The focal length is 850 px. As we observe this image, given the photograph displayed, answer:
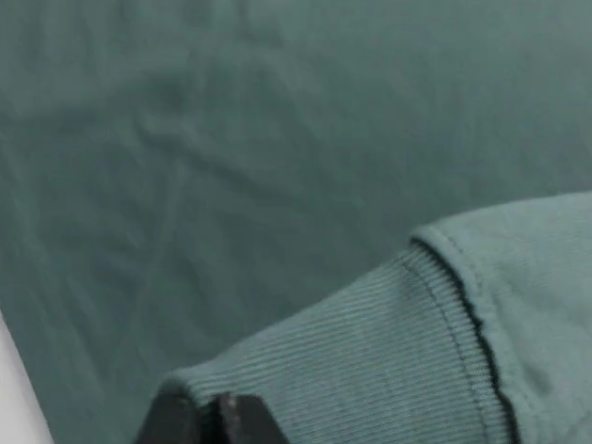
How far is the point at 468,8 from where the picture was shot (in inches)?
12.84

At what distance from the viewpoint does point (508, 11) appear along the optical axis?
0.320 metres

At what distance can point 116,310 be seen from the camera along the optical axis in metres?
0.318

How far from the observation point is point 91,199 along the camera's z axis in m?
0.330

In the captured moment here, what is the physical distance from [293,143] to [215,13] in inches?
2.61

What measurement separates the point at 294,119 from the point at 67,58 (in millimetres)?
98

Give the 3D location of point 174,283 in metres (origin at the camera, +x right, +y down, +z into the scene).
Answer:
(-0.046, 0.024, 0.321)

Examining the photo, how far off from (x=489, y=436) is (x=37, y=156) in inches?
8.91

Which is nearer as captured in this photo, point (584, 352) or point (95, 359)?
point (584, 352)

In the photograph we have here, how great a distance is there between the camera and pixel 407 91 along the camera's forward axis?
325mm

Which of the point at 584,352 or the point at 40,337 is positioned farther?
the point at 40,337

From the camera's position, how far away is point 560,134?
1.003ft

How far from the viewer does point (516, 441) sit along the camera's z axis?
0.174 metres

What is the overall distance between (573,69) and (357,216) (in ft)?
0.296

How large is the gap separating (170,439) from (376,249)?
0.223 m

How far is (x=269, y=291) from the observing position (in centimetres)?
31.7

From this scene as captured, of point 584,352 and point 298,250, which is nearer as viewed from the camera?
point 584,352

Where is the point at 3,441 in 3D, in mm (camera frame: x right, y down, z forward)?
(-109, 82, 305)

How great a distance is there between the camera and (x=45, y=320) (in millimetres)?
317

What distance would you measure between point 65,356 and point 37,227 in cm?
5.3

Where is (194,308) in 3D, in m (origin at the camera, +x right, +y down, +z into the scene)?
(-0.038, 0.033, 0.319)
